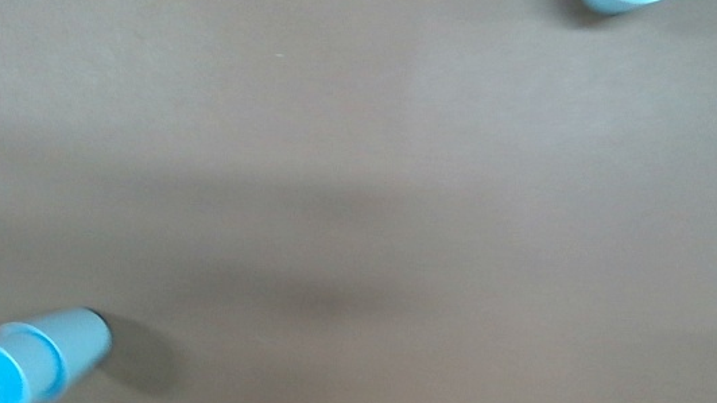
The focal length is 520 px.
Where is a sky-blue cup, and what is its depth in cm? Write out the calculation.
Pixel: (22, 365)
Edge pixels: (18, 322), (46, 401)
Span in the image = sqrt((46 - 18)^2 + (401 - 322)^2) = 84 px
Real span: about 7.7 cm
Depth = focal length * real span / span in the image = 520 * 7.7 / 84 = 47.7 cm
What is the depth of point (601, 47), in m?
0.443
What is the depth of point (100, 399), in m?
0.579
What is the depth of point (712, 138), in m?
0.450
